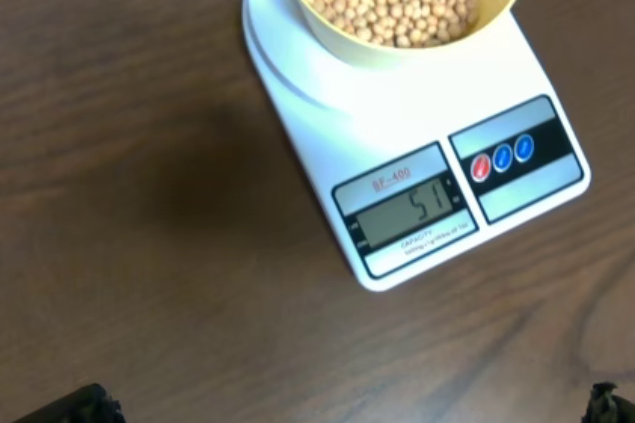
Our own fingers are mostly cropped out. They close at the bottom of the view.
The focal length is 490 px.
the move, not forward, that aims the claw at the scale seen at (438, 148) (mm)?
right 45 mm, then up 2 mm
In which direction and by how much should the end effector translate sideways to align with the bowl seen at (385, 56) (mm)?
right 13 mm
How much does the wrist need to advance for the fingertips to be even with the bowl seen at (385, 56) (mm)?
approx. 173 mm
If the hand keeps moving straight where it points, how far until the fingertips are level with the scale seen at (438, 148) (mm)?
approx. 199 mm
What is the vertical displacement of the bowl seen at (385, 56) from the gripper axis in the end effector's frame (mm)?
up 52 mm
